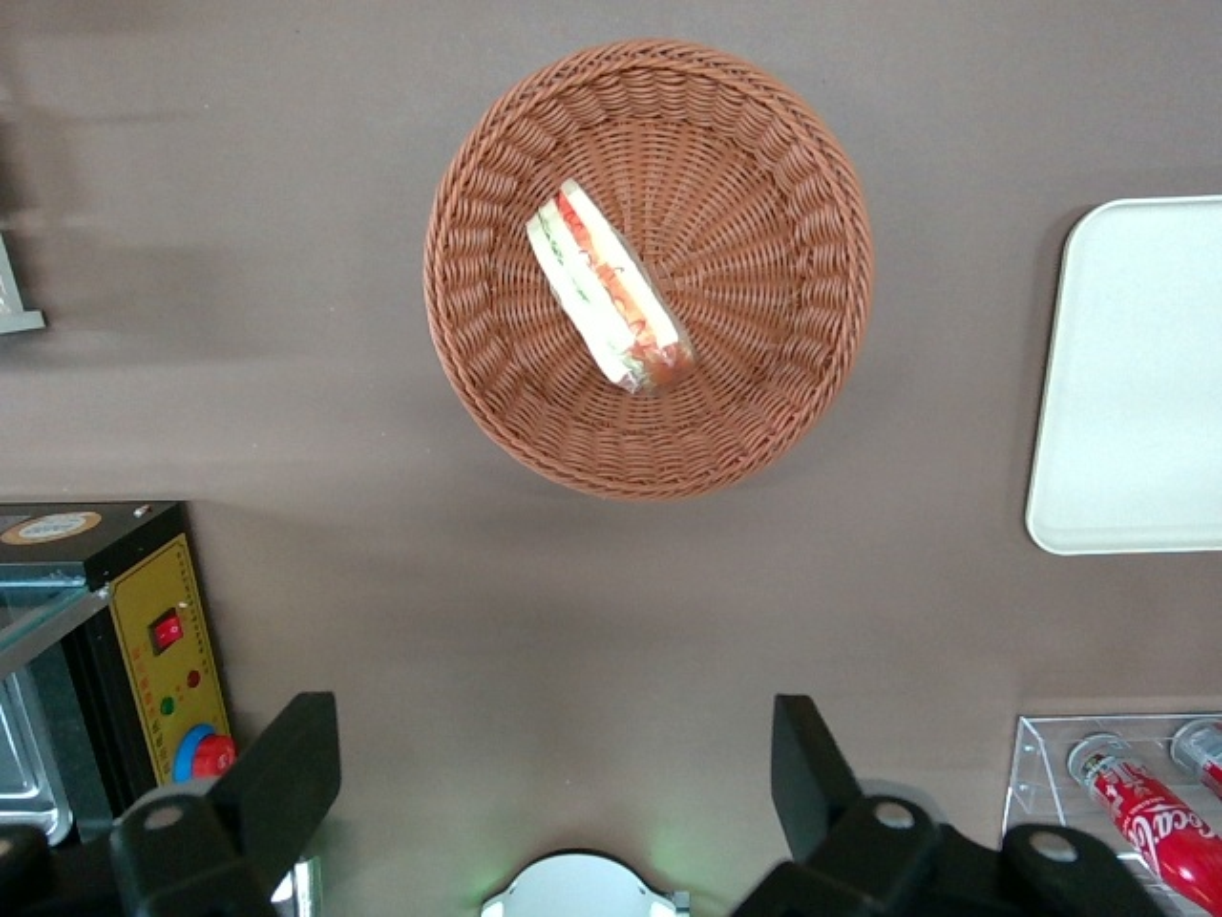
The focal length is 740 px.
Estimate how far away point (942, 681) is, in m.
0.630
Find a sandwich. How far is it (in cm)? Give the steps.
Location: (611, 287)
Edge pixels: (568, 314), (640, 267)
Apparent size = sqrt((640 - 568)^2 + (314 - 267)^2) = 86 px
Real size ≈ 5.3 cm
Distance from the camera = focal length * real size / apparent size = 740 * 5.3 / 86 = 45.6 cm
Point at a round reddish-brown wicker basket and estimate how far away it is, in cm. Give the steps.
Location: (478, 363)
Edge pixels: (648, 41), (648, 499)
Apparent size = 499 - 41 = 458 px
Real size ≈ 29.1 cm
Distance from the camera = focal length * real size / apparent size = 740 * 29.1 / 458 = 47.0 cm
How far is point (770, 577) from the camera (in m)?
0.604
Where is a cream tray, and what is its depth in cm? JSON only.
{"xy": [1137, 383], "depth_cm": 54.7}
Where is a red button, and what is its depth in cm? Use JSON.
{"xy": [167, 625], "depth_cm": 55.5}
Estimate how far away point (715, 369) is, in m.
0.542
